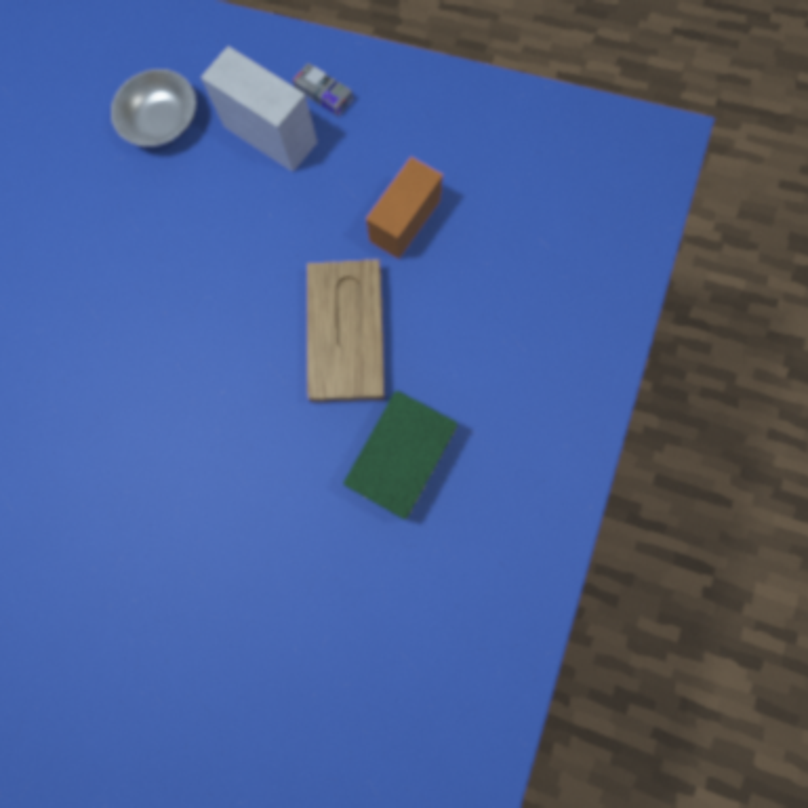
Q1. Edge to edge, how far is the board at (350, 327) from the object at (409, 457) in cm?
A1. Roughly 0.8 centimetres.

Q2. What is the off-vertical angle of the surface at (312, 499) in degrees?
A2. Roughly 90°.

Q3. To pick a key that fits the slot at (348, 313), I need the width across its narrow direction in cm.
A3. Roughly 2.4 centimetres.

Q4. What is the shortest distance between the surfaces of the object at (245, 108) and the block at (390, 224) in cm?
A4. Roughly 10.7 centimetres.

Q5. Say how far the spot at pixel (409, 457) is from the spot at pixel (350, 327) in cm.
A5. Roughly 13.6 centimetres.

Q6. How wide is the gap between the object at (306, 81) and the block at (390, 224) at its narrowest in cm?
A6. Roughly 10.8 centimetres.

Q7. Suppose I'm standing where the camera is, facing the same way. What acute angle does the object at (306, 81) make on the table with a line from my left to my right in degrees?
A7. Roughly 38°.

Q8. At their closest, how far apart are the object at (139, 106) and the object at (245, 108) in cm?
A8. Roughly 2.4 centimetres.

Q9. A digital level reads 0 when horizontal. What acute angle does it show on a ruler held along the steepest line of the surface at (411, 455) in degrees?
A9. Roughly 0°.

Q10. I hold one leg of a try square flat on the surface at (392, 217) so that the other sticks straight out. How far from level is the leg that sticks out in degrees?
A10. Roughly 89°.

